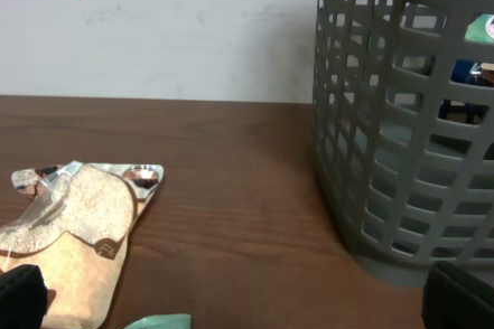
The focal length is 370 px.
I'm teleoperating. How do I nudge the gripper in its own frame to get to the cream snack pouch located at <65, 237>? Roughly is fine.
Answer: left 129 mm / down 124 mm / forward 177 mm
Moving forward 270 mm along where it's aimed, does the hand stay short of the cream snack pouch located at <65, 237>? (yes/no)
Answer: no
